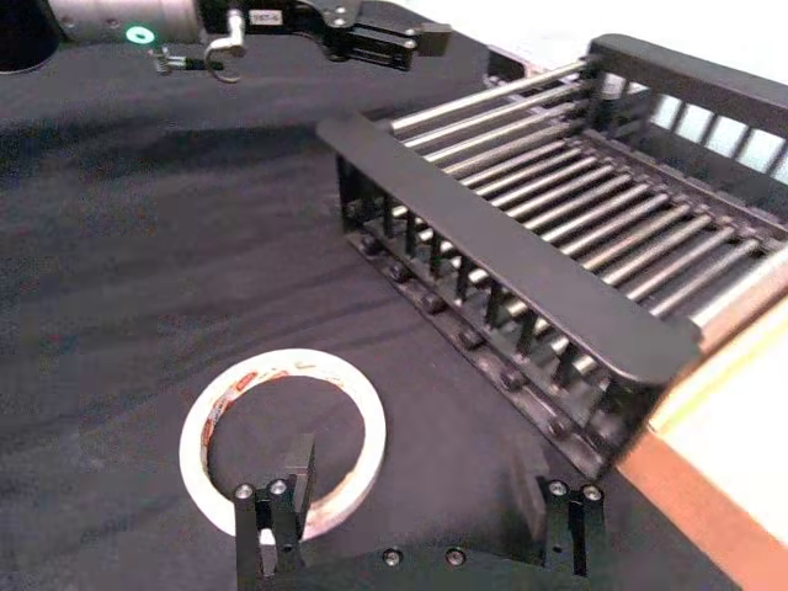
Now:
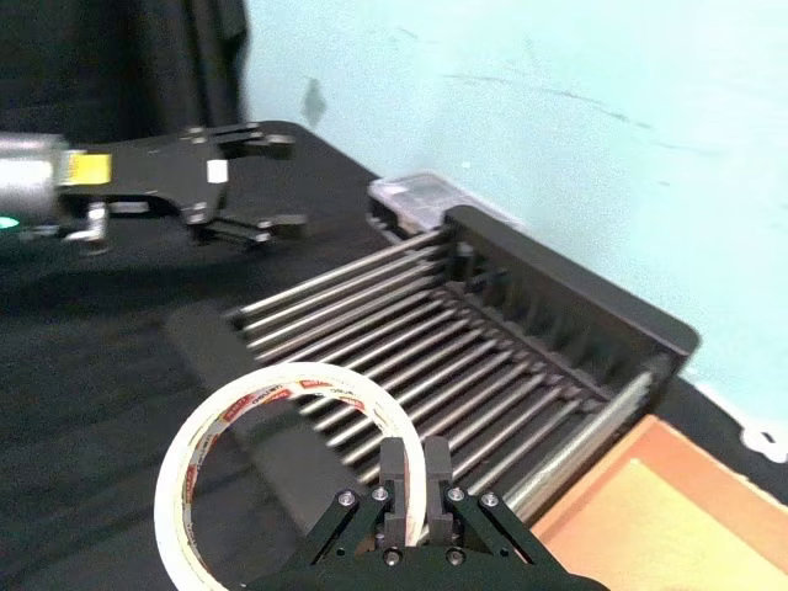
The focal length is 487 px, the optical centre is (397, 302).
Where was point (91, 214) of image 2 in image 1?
[230, 21]
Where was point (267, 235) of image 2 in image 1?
[413, 44]
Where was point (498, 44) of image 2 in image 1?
out of view
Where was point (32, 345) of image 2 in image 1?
[166, 192]
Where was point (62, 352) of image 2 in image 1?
[195, 197]
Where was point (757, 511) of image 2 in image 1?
out of view
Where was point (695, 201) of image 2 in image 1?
out of view
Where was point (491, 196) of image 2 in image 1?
hidden
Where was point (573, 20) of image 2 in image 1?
out of view
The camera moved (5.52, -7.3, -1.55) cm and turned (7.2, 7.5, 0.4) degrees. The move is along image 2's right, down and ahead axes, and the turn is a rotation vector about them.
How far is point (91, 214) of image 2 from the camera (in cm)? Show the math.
Match in image 1: (230, 21)
Lens distortion: small
Without the rotation = (230, 21) rotated by (-7.2, -7.5, -0.4) degrees = (166, 86)
Parallax in y = 86 - 214 = -128 px
Pixels from centre = 86 - 302 = -216 px
Depth = (focal length · move down - pixels from centre · move ahead) / parallax = (487 · (-7.3) - (-216) · (-1.55)) / (-128) = (-3555.1 - 334.8) / (-128) = -3889.9 / (-128) = 30.4 cm
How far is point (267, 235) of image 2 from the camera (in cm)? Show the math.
Match in image 1: (413, 44)
Lens distortion: small
Without the rotation = (413, 44) rotated by (-7.2, -7.5, -0.4) degrees = (348, 117)
Parallax in y = 117 - 235 = -118 px
Pixels from centre = 117 - 302 = -185 px
Depth = (focal length · move down - pixels from centre · move ahead) / parallax = (487 · (-7.3) - (-185) · (-1.55)) / (-118) = (-3555.1 - 286.75) / (-118) = -3841.85 / (-118) = 32.6 cm
